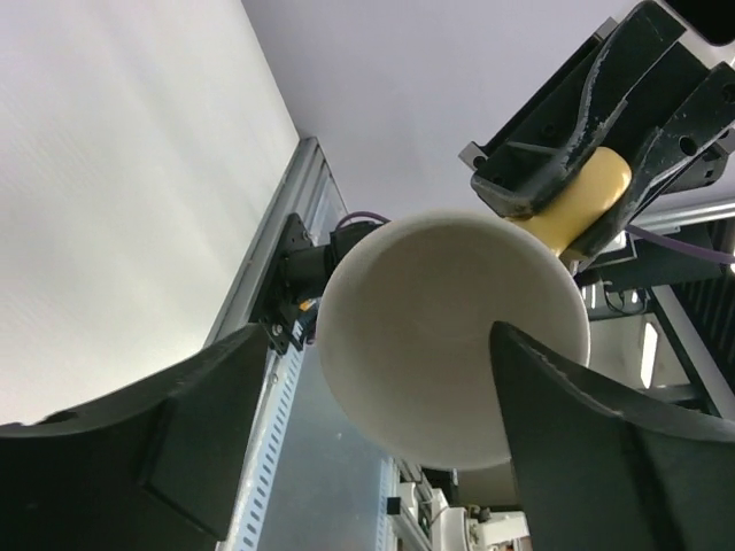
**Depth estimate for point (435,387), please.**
171 mm

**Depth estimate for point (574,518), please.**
83 mm

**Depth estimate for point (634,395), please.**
85 mm

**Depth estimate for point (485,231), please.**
142 mm

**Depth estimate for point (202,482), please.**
96 mm

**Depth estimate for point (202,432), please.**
96 mm

